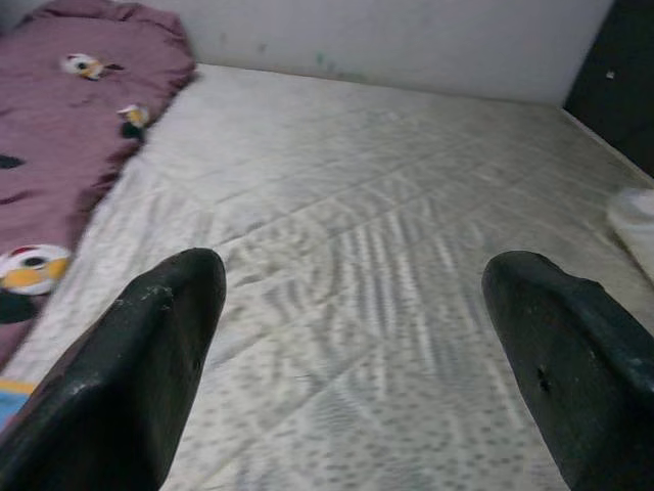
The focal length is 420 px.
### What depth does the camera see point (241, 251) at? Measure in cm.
About 62.9 cm.

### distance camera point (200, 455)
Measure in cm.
About 39.3 cm.

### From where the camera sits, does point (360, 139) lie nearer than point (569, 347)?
No.

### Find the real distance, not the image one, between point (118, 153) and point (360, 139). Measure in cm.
About 52.7 cm.

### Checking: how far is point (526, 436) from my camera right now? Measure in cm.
About 44.9 cm.

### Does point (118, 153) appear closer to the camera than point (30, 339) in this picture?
No.

